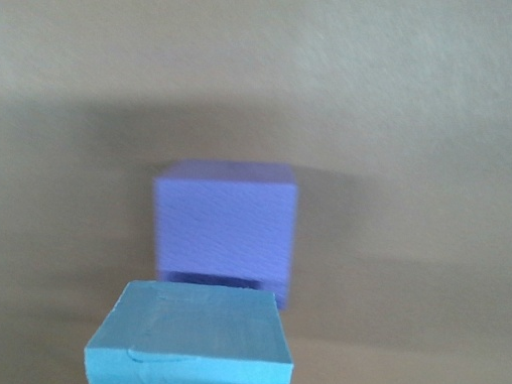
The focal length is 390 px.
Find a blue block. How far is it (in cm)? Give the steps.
Position in the image: (188, 362)
Edge pixels: (88, 381), (288, 383)
Span in the image = √((288 − 88)² + (383 − 381)²) = 200 px
True span ≈ 5.9 cm
Distance from the camera = focal length × true span / span in the image = 390 × 5.9 / 200 = 11.5 cm
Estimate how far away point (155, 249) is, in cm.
24.6
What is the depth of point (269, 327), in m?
0.134
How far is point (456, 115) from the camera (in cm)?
20.0
